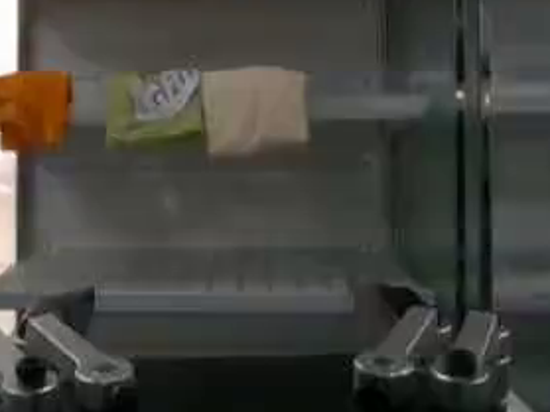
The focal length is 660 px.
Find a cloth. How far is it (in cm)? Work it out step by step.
Position in the image: (255, 95)
Edges: (206, 114), (304, 106)
Size in pixels = √((304 - 206)² + (114 - 106)²) = 98 px
Physical size ≈ 18.4 cm
Distance from the camera = focal length · physical size / size in pixels = 660 · 18.4 / 98 = 123.9 cm
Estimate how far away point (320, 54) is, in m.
1.601
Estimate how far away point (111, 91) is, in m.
1.256
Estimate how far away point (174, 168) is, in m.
1.616
